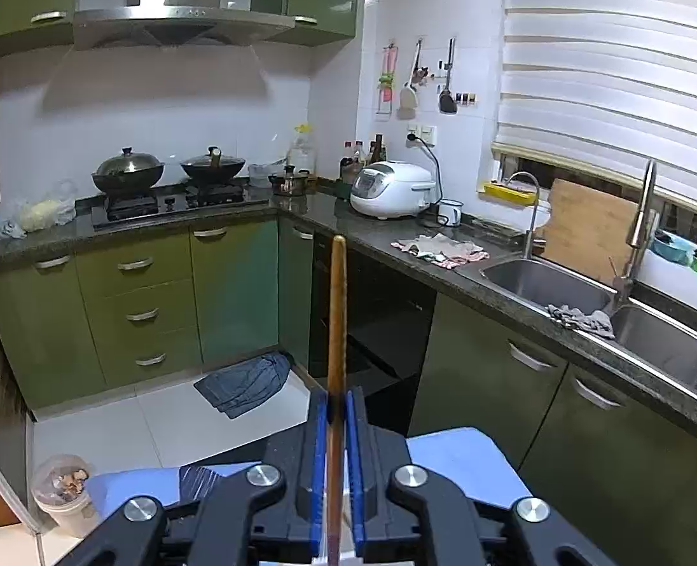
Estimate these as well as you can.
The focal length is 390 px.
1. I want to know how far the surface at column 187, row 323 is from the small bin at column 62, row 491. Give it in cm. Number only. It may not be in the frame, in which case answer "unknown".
89.5
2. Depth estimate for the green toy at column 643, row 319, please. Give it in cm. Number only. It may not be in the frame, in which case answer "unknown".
unknown
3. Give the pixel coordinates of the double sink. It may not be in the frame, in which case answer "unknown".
column 593, row 301
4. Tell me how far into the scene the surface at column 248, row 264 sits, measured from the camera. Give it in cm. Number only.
165.8
